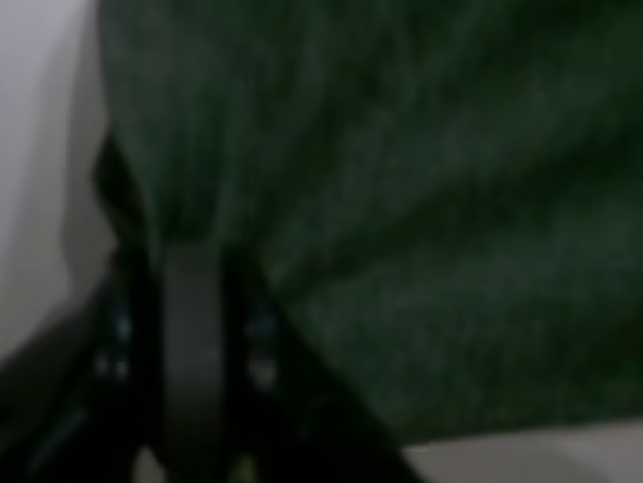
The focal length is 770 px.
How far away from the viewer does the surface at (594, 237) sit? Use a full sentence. Relative to the camera, the surface at (594, 237) sits at a depth of 0.158 meters.
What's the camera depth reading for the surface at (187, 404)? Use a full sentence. Seen from the camera, the surface at (187, 404) lies at a depth of 0.094 meters.
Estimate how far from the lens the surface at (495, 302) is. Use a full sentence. Looking through the camera, the surface at (495, 302) is about 0.156 meters away.
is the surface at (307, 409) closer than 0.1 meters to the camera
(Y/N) Y
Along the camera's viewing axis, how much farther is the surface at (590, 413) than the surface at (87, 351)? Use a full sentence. The distance from the camera to the surface at (590, 413) minus the distance to the surface at (87, 351) comes out to 0.070 meters.
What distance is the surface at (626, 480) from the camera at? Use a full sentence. The surface at (626, 480) has a depth from the camera of 0.159 meters.
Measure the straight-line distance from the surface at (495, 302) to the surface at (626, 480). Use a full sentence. The 3D distance between the surface at (495, 302) and the surface at (626, 480) comes to 0.044 meters.
